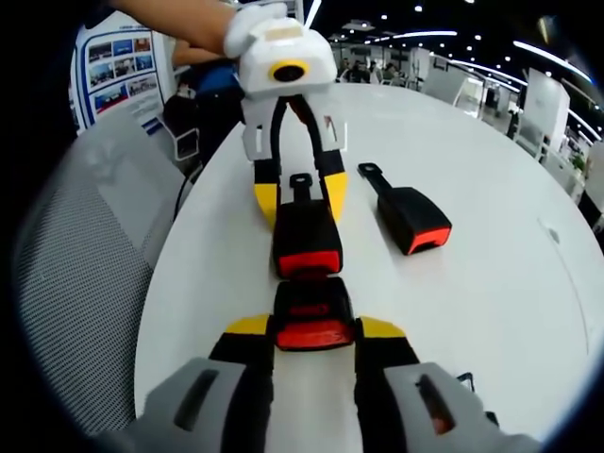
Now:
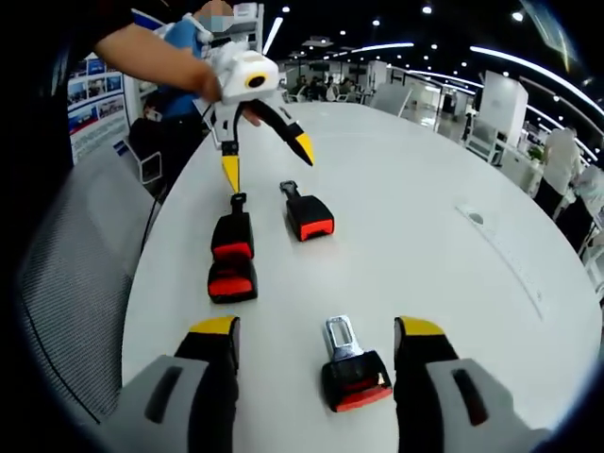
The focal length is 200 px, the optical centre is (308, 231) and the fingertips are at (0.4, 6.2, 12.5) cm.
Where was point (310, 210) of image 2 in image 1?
[421, 213]
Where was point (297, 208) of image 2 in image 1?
[401, 205]
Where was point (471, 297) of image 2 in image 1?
out of view
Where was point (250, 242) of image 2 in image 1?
[340, 248]
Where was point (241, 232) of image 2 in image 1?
[320, 232]
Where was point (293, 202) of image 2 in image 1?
[390, 195]
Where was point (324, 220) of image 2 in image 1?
[441, 228]
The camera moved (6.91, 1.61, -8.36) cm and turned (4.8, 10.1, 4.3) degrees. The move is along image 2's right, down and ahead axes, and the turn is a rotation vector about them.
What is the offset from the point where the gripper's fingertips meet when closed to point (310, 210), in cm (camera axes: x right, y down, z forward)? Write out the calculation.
Same point in image 1: (421, 213)
Lens distortion: too large to triangulate
Depth ≈ 25.9 cm
Right of the camera = (x - centre x) × depth / focal length = (310 - 308) × 25.9 / 200 = 0.3 cm
Down from the camera = (y - centre y) × depth / focal length = (210 - 231) × 25.9 / 200 = -2.7 cm
From the fingertips = (right, down, depth) - fingertips = (0.3, -2.7, 25.9) - (0.4, 6.2, 12.5) = (-0.1, -8.9, 13.4) cm
Is that point where the fingertips would close? no
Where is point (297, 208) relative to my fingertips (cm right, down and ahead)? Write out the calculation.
Same point in image 1: (401, 205)
Lens distortion: too large to triangulate
Depth ≈ 26.8 cm
Right of the camera = (x - centre x) × depth / focal length = (297 - 308) × 26.8 / 200 = -1.5 cm
Down from the camera = (y - centre y) × depth / focal length = (208 - 231) × 26.8 / 200 = -3.1 cm
From the fingertips = (right, down, depth) - fingertips = (-1.5, -3.1, 26.8) - (0.4, 6.2, 12.5) = (-1.9, -9.3, 14.3) cm
Is that point where the fingertips would close? no
